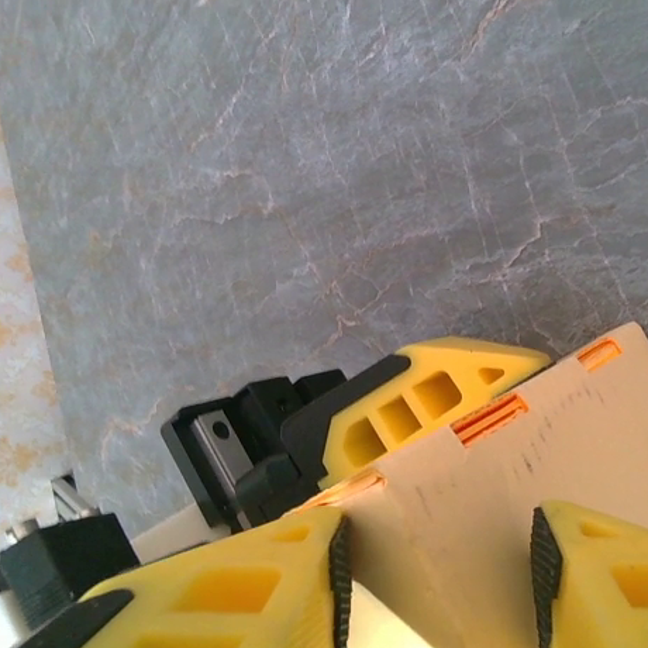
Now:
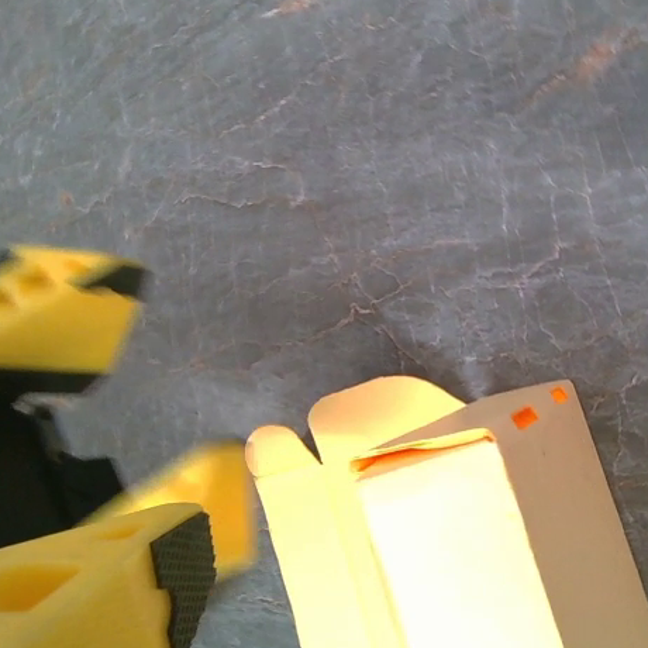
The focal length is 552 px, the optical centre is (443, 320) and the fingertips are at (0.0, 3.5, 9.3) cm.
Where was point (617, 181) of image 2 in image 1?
[597, 122]
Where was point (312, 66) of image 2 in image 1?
[251, 52]
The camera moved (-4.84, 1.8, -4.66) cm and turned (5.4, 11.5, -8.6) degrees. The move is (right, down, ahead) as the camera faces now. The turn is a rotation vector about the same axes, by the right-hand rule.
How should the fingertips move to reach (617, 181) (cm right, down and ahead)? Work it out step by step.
In image 1: (597, 122)
Lens distortion: small
Without the rotation = (597, 122) rotated by (-5.4, -11.5, 8.6) degrees = (502, 201)
Shift in x = 502 - 617 = -115 px
Pixels from centre = 502 - 443 = 59 px
Depth = (focal length × move right - pixels from centre × move ahead) / shift = (552 × (-4.84) - 59 × (-4.66)) / (-115) = (-2671.68 - (-274.94)) / (-115) = -2396.74 / (-115) = 20.8 cm
Right of the camera = (x - centre x) × depth / focal length = (617 - 443) × 20.8 / 552 = 6.6 cm
Down from the camera = (y - centre y) × depth / focal length = (181 - 320) × 20.8 / 552 = -5.2 cm
From the fingertips = (right, down, depth) - fingertips = (6.6, -5.2, 20.8) - (0.0, 3.5, 9.3) = (6.6, -8.7, 11.5) cm
Between the fingers? no
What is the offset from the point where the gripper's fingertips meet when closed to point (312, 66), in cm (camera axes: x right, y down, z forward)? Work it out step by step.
In image 1: (251, 52)
Lens distortion: small
Without the rotation = (251, 52) rotated by (-5.4, -11.5, 8.6) degrees = (170, 59)
Shift in x = 170 - 312 = -142 px
Pixels from centre = 170 - 443 = -273 px
Depth = (focal length × move right - pixels from centre × move ahead) / shift = (552 × (-4.84) - (-273) × (-4.66)) / (-142) = (-2671.68 - 1272.18) / (-142) = -3943.86 / (-142) = 27.8 cm
Right of the camera = (x - centre x) × depth / focal length = (312 - 443) × 27.8 / 552 = -6.6 cm
Down from the camera = (y - centre y) × depth / focal length = (66 - 320) × 27.8 / 552 = -12.8 cm
From the fingertips = (right, down, depth) - fingertips = (-6.6, -12.8, 27.8) - (0.0, 3.5, 9.3) = (-6.6, -16.3, 18.5) cm
Between the fingers? no
